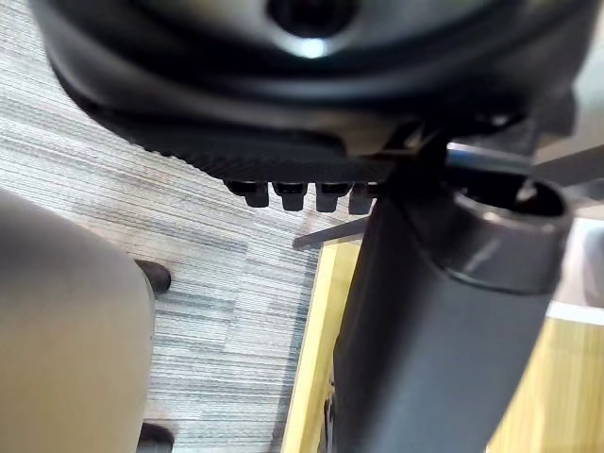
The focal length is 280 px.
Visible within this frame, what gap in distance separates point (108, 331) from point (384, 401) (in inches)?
5.28

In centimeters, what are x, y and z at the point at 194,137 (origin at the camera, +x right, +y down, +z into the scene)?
(-2.2, -1.9, 5.2)

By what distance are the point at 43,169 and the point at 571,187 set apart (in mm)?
644

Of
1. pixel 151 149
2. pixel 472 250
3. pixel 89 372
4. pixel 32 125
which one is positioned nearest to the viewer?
pixel 472 250

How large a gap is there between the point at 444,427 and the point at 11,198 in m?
0.16

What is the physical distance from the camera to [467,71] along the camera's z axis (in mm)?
39

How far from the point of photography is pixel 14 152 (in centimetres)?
42.1

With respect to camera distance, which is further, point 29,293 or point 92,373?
point 92,373

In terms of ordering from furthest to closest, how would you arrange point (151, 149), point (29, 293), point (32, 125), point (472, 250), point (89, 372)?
point (32, 125) > point (89, 372) > point (29, 293) > point (151, 149) > point (472, 250)

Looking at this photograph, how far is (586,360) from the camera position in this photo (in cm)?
24.3

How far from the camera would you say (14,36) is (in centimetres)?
42.1

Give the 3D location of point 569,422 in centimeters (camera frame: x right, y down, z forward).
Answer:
(22.0, 15.7, 23.3)

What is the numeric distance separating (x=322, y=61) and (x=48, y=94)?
2.042ft

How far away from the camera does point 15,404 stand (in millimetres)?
104

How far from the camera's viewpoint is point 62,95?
0.45 m

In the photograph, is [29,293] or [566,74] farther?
[29,293]

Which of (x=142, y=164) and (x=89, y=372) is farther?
(x=142, y=164)

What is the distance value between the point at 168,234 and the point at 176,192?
3.06 inches

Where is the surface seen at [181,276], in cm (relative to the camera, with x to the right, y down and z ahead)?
(-24.5, 6.8, 51.6)

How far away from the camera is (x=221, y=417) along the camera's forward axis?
534 mm

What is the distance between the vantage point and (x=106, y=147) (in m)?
0.47

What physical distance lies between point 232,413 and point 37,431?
506 mm

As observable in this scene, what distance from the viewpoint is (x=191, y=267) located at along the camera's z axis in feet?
1.72
